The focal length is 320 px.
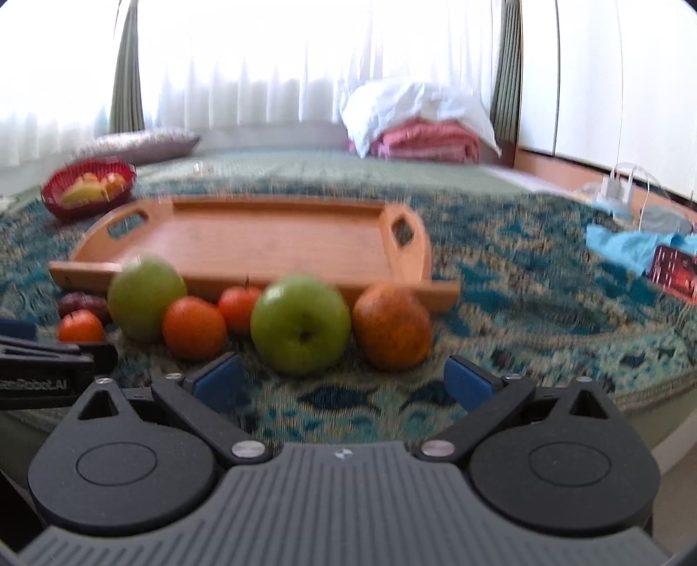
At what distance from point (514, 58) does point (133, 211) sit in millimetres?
1949

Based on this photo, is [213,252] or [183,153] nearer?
[213,252]

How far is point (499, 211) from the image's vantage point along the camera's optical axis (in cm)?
55.9

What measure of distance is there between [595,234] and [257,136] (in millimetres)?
1691

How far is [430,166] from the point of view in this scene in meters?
1.180

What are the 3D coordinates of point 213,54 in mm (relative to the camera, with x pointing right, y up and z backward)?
(-733, 1246, -1377)

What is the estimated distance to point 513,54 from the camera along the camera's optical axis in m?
1.325

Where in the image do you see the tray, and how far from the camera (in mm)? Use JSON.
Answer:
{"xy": [262, 237], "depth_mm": 350}

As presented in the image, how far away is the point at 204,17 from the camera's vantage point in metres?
1.252

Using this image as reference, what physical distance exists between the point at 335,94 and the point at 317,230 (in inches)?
58.58

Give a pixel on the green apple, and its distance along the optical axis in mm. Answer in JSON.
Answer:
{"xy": [301, 325], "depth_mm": 163}

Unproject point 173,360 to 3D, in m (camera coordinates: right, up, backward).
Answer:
(-0.104, -0.050, -0.173)

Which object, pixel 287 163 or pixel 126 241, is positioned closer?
pixel 126 241

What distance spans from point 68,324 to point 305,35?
1814mm

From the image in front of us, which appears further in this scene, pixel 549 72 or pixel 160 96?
pixel 160 96

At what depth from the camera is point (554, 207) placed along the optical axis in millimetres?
663

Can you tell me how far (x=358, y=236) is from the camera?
1.211 feet

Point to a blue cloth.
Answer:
[627,243]

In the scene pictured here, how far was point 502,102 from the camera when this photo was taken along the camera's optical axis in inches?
58.97

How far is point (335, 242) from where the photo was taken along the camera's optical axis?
13.72 inches
